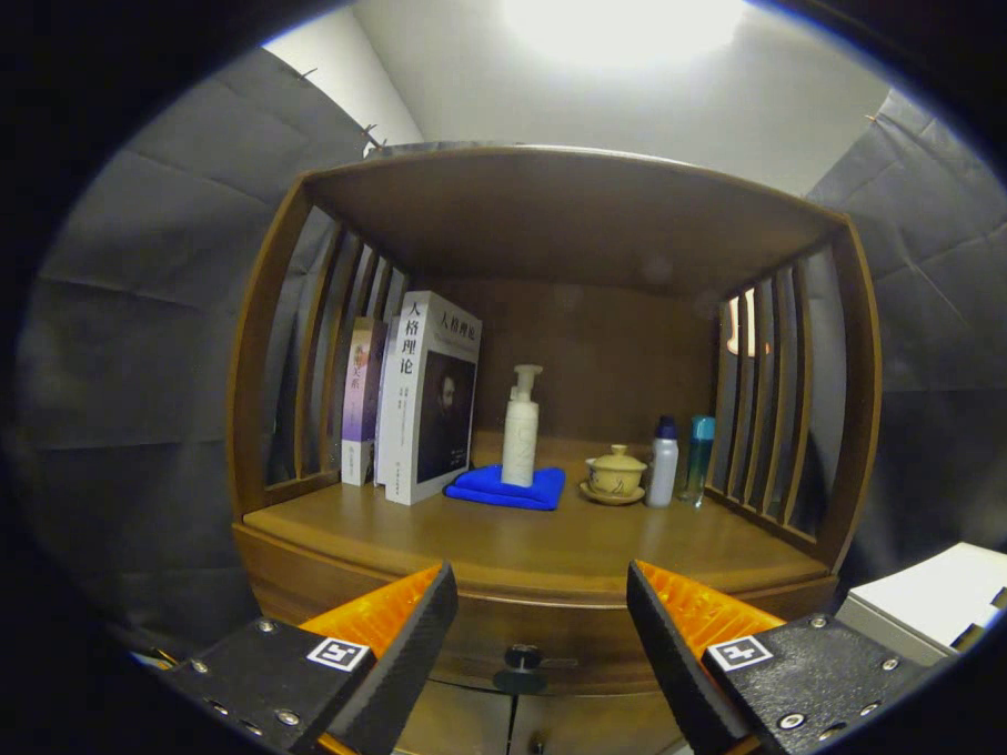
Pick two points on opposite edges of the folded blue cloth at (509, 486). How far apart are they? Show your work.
Actual size ~ 13.7 cm
Edges: (451, 483), (561, 489)
Apparent size = sqrt((561 - 451)**2 + (489 - 483)**2) = 110 px
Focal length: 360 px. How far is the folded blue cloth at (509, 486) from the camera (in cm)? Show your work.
Distance from the camera = focal length * actual size / apparent size = 360 * 13.7 / 110 = 44.8 cm
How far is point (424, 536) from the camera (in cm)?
30.4
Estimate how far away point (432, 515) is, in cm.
36.0
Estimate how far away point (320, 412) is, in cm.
37.3
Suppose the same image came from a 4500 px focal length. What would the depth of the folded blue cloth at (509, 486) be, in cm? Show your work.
Distance from the camera = focal length * actual size / apparent size = 4500 * 13.7 / 110 = 560.5 cm
